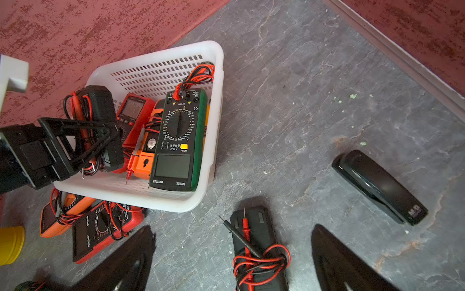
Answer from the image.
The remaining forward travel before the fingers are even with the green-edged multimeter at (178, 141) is 18.6 cm.
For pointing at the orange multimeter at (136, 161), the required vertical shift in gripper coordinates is down.
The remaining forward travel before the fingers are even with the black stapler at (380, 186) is 9.8 cm.
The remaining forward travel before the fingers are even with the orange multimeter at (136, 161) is 21.4 cm.
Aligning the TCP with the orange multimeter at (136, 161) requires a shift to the left.
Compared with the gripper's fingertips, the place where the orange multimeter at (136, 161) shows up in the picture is higher.
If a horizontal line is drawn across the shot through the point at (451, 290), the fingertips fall above it.
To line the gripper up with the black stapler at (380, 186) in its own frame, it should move 18.7 cm right and 4.8 cm down.
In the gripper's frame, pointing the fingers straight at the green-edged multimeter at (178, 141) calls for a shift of 8.9 cm left and 3.3 cm down.
